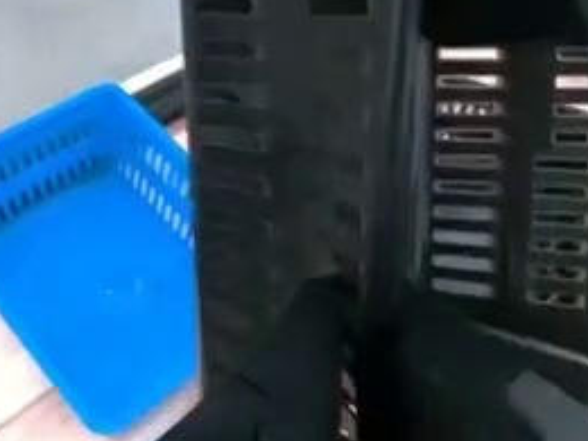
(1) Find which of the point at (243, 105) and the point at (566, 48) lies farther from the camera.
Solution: The more distant is the point at (566, 48).
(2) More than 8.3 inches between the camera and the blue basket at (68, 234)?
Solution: Yes.
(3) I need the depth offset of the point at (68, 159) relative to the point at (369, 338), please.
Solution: 11.6 inches farther.
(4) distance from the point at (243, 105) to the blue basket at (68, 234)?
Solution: That's roughly 11.7 inches.
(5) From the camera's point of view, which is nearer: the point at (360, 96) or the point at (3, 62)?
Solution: That's the point at (360, 96).
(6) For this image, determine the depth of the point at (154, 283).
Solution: I'd say 14.9 inches.
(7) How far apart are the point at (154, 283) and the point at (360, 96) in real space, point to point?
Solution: 11.7 inches or so.
